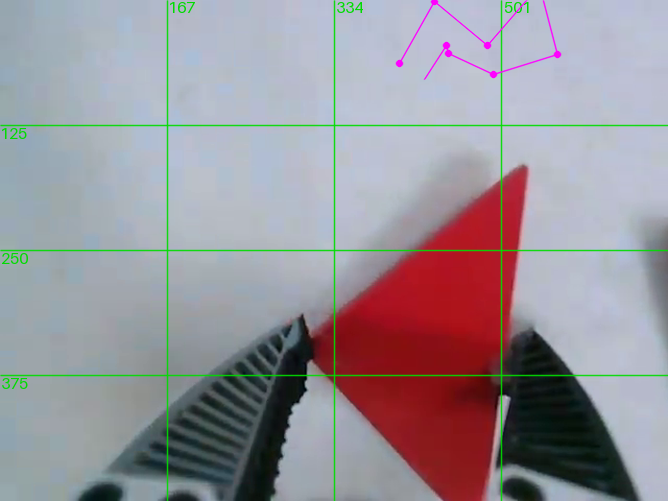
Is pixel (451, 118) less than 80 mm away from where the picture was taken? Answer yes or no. no
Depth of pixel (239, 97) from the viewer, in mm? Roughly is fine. approximately 113 mm
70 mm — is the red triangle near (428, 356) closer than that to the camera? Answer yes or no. no
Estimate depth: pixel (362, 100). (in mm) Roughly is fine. approximately 110 mm
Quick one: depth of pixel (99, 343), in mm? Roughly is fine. approximately 134 mm
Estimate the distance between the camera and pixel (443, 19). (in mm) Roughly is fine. approximately 103 mm
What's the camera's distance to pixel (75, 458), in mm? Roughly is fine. approximately 144 mm
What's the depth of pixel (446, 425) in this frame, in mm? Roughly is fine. approximately 123 mm
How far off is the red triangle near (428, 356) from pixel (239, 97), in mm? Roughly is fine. approximately 78 mm
